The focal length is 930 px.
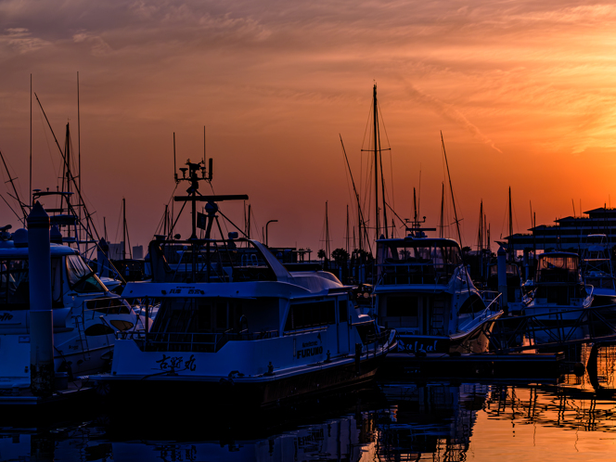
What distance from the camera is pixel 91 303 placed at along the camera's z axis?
90.7ft

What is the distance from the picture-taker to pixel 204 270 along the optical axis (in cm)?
2499

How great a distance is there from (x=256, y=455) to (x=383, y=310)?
16.2 m

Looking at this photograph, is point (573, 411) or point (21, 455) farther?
point (573, 411)

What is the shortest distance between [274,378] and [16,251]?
27.0 ft

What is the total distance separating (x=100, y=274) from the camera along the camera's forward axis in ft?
139

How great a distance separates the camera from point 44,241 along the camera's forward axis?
2287 cm

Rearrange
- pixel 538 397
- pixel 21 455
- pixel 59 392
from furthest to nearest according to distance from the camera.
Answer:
pixel 538 397 > pixel 59 392 > pixel 21 455

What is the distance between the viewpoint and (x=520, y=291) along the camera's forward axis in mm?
64143

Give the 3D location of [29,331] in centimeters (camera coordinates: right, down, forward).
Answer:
(-727, 263, 2419)

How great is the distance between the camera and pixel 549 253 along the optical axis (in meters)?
47.4

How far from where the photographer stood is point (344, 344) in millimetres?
27817

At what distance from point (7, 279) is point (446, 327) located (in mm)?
15936

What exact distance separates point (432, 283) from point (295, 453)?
1555cm

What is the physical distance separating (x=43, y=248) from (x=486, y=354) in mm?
15763

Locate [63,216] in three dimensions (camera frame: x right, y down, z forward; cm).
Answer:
(-857, -50, 3242)

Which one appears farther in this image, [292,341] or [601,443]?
[292,341]

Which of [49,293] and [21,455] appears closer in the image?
[21,455]

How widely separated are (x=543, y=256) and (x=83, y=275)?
90.4 ft

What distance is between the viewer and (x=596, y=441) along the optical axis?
20216 mm

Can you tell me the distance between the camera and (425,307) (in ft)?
113

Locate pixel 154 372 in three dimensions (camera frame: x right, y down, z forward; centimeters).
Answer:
(-364, 335, 2207)

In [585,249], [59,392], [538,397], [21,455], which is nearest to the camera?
[21,455]
